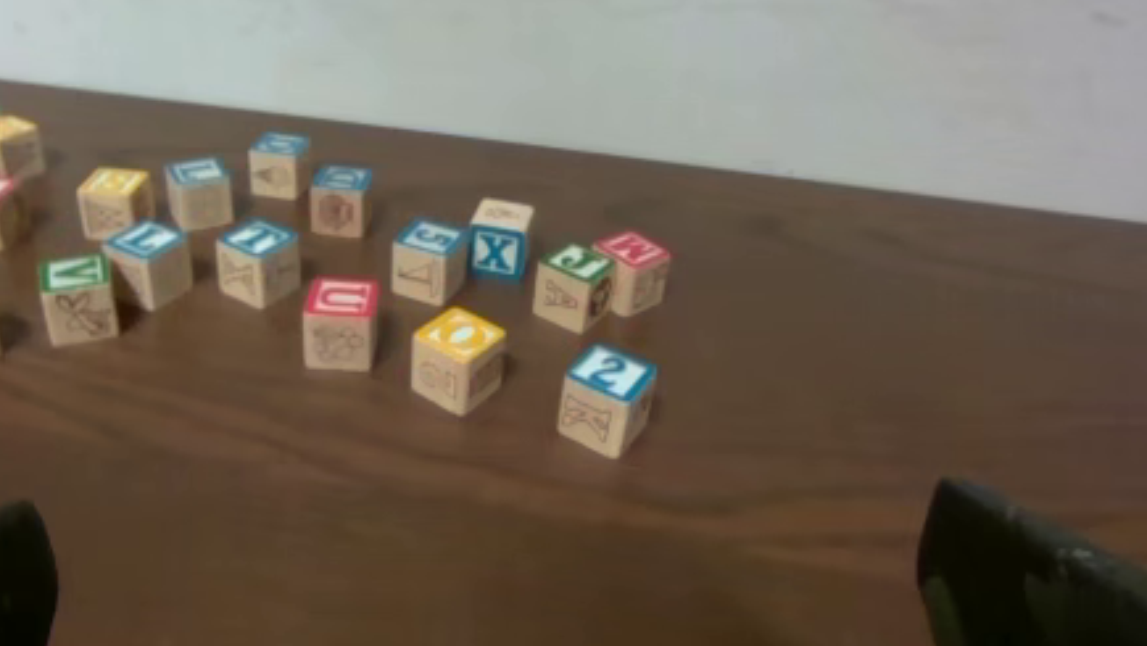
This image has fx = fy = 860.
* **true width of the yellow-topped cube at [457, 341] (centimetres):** 3.8
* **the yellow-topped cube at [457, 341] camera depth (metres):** 0.363
